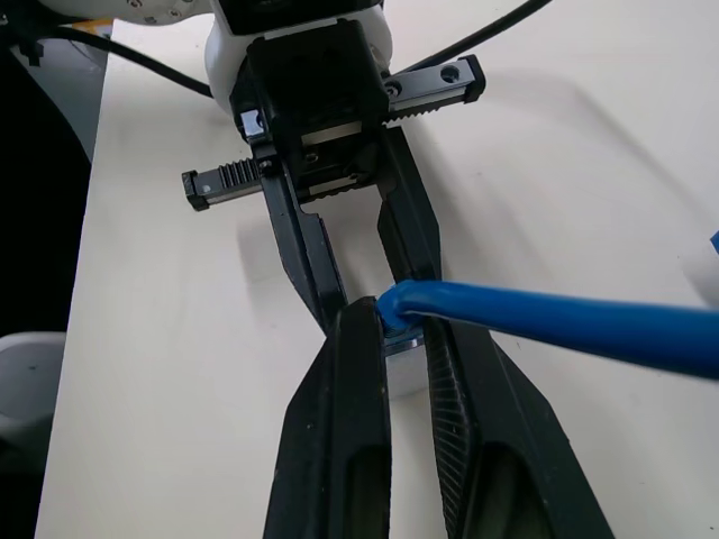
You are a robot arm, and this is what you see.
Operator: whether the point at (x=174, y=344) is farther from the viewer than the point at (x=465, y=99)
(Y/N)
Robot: Y
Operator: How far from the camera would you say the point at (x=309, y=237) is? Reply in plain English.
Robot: As far as I can tell, the point at (x=309, y=237) is 128 millimetres from the camera.
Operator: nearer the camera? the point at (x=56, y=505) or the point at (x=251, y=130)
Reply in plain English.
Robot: For the point at (x=56, y=505) versus the point at (x=251, y=130), closer to the camera is the point at (x=251, y=130).
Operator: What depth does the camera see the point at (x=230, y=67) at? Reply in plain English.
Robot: From where the picture was taken, the point at (x=230, y=67) is about 139 millimetres away.
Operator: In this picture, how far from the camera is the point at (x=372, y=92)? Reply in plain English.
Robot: From the viewpoint of this photo, the point at (x=372, y=92) is 127 millimetres away.
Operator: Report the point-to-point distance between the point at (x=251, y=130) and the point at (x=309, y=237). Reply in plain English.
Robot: The point at (x=309, y=237) lies at a distance from the point at (x=251, y=130) of about 36 millimetres.
